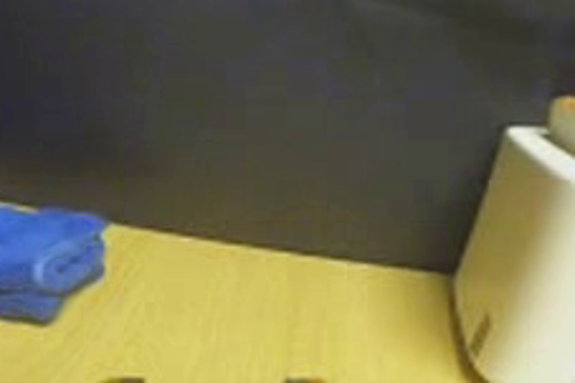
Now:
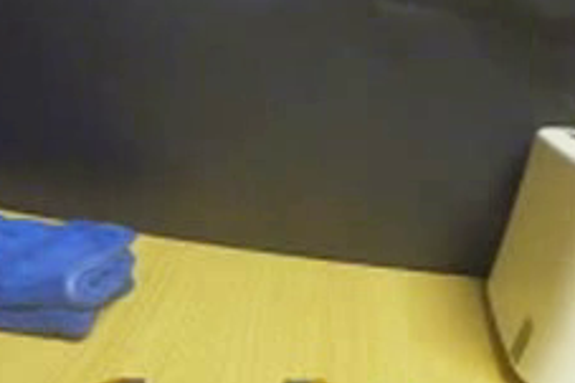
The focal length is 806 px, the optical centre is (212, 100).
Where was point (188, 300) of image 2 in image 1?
[155, 288]
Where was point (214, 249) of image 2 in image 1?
[182, 240]
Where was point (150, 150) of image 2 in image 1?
[123, 142]
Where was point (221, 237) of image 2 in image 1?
[189, 228]
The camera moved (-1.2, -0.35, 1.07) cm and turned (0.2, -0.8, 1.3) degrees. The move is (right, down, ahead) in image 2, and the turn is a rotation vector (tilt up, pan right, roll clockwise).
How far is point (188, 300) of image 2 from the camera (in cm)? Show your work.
Match in image 1: (155, 288)
Lens distortion: too large to triangulate
Depth ≈ 51.1 cm
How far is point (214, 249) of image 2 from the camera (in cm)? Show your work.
Match in image 1: (182, 240)
Lens distortion: too large to triangulate
Depth ≈ 61.1 cm
